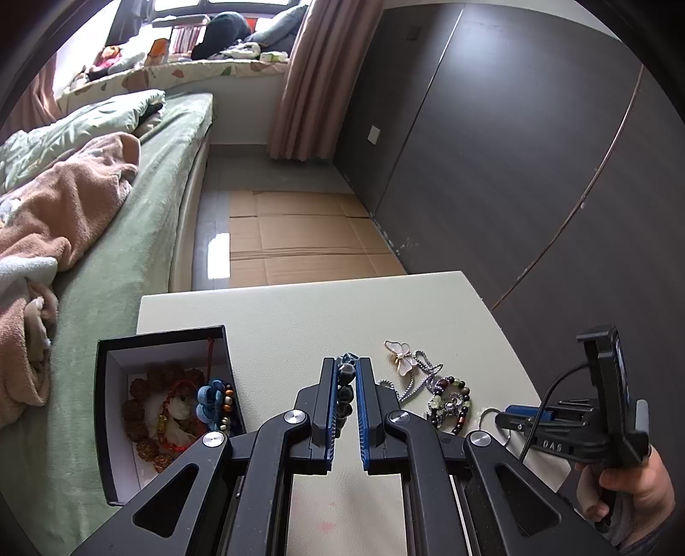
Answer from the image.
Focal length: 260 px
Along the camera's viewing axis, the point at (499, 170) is 0.60 meters out.
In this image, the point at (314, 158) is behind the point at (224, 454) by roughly 1.46 meters.
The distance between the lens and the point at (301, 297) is 0.28 meters.
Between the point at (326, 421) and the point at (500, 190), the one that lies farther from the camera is the point at (500, 190).
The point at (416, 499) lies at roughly 0.04 meters from the camera.
